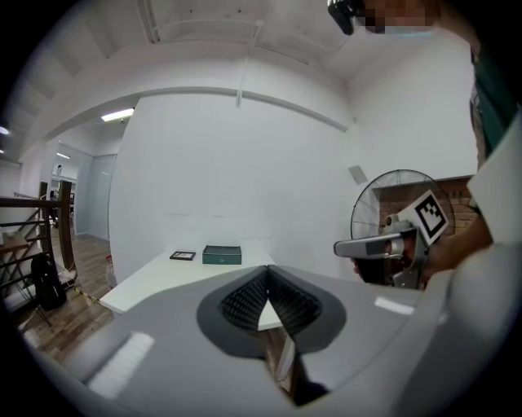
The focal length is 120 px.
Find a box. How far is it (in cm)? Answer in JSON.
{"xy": [221, 256], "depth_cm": 68.7}
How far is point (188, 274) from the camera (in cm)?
52.6
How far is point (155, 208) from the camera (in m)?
0.70
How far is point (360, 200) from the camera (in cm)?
82.1
